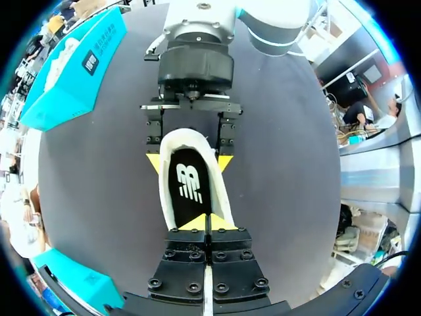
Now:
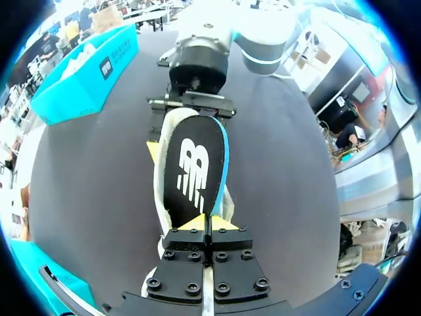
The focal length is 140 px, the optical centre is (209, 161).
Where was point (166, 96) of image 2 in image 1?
[160, 96]
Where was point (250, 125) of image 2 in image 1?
[257, 113]
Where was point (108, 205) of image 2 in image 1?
[118, 209]
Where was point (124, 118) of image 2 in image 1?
[119, 116]
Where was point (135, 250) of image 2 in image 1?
[150, 246]
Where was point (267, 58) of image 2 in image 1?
[278, 41]
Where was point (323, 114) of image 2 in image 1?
[331, 86]
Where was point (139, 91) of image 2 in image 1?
[131, 80]
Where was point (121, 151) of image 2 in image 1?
[121, 153]
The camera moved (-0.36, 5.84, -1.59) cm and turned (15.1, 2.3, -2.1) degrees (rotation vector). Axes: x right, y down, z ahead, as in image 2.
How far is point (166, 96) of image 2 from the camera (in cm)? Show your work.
Match in image 1: (160, 96)
Lens distortion: too large to triangulate
Estimated depth ~ 18.7 cm
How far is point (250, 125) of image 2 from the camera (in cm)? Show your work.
Match in image 1: (257, 113)
Lens distortion: too large to triangulate
Estimated depth ~ 29.1 cm
